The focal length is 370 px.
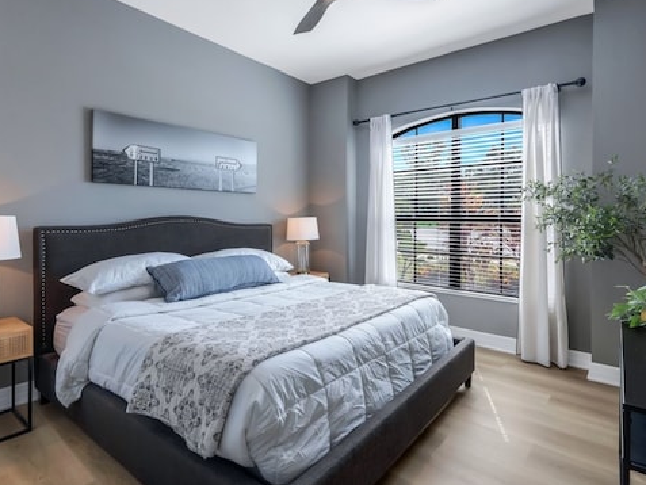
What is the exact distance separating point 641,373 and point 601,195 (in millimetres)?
1796

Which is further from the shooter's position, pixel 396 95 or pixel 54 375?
pixel 396 95

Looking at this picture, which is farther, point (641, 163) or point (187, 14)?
point (187, 14)

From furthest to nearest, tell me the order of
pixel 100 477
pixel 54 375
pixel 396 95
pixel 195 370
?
pixel 396 95 > pixel 54 375 > pixel 100 477 > pixel 195 370

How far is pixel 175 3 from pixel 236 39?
66cm

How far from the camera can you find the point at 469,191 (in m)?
3.61

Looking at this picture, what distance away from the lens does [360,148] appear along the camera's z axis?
14.4 ft

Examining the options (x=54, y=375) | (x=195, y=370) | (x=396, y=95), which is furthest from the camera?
(x=396, y=95)

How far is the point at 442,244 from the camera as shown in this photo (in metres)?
3.87

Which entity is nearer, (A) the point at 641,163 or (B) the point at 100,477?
(B) the point at 100,477

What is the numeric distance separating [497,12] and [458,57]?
0.72m

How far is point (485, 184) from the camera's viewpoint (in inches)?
137

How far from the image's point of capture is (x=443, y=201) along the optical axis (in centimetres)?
381

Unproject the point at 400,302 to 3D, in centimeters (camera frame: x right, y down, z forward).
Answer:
(51, 39, 238)

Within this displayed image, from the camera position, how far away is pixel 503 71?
3.27 m

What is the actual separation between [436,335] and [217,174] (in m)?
2.54

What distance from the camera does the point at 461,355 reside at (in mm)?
2422

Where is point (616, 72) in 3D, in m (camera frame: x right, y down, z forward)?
(2.19, -1.27, 2.50)

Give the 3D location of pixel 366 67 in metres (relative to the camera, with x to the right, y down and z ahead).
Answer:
(0.50, -1.98, 4.02)

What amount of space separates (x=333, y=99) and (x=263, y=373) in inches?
147

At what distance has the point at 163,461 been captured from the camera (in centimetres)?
159

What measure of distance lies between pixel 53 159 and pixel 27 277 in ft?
2.74

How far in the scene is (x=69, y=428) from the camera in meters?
2.38
